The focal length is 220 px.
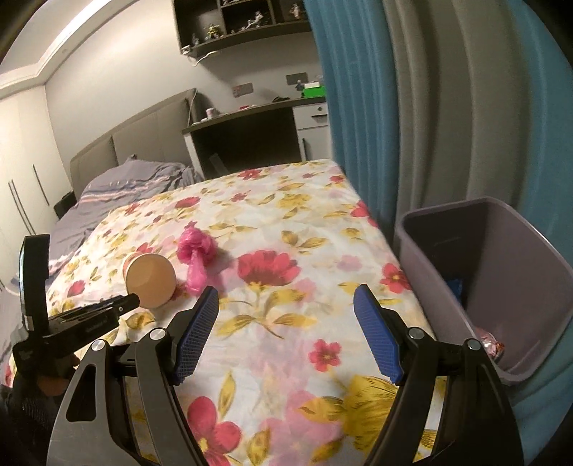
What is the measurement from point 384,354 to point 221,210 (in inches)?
16.09

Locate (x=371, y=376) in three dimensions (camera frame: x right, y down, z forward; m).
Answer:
(0.070, 0.116, 0.144)

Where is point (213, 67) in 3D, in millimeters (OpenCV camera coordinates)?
(-603, -1396, 1387)

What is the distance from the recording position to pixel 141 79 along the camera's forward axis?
1.331 m

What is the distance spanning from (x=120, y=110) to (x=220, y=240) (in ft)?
7.386

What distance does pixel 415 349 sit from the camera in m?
0.065

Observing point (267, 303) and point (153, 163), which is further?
point (153, 163)

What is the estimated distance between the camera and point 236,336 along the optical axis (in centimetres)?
20.1

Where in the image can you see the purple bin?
(509,273)

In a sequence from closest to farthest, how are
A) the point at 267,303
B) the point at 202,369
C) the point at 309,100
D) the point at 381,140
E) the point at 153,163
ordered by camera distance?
the point at 202,369 < the point at 267,303 < the point at 381,140 < the point at 309,100 < the point at 153,163

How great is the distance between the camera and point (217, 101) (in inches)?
61.96

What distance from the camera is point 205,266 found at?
0.979 feet

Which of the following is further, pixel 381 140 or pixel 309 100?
pixel 309 100

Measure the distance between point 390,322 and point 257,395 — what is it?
0.135 metres

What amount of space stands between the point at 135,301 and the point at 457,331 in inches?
12.90

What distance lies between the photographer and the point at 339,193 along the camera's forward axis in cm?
40.2

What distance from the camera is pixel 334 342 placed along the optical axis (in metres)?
0.178

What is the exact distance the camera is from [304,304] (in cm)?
22.0
